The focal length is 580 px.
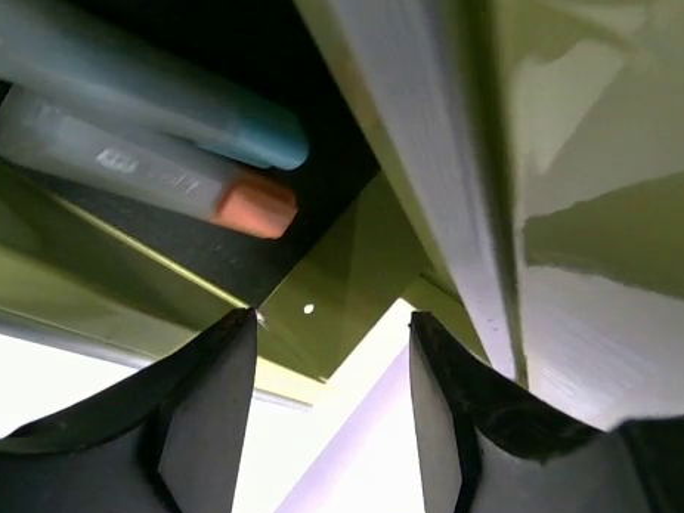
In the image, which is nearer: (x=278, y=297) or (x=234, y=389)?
(x=234, y=389)

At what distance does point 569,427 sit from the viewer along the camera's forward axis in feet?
0.237

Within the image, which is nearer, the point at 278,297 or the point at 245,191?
the point at 245,191

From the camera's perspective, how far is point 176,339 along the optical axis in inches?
5.95

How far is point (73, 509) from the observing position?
0.056m

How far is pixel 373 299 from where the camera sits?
280 millimetres

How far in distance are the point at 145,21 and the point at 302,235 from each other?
0.141 m

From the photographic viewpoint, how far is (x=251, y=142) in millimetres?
186

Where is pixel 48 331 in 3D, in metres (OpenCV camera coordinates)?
(-0.060, 0.015, 0.118)

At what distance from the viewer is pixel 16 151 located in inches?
5.75

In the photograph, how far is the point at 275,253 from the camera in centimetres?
27.8

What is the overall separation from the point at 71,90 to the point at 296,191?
0.427 feet

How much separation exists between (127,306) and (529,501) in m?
0.103

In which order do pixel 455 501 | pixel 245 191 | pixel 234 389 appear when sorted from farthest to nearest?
pixel 245 191 > pixel 234 389 > pixel 455 501

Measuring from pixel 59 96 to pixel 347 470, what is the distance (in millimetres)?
581

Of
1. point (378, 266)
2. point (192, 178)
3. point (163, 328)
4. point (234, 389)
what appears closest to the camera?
point (234, 389)

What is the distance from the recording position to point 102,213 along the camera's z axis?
0.191 metres

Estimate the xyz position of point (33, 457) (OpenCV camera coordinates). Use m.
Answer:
(-0.025, 0.016, 0.046)

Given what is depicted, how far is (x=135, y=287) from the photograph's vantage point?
14.8 cm

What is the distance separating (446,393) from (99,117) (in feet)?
0.378

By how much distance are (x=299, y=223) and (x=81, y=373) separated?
117 millimetres

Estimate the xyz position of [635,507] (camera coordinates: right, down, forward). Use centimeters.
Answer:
(1.8, 1.6, 3.6)

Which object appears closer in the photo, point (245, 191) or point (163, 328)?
point (163, 328)
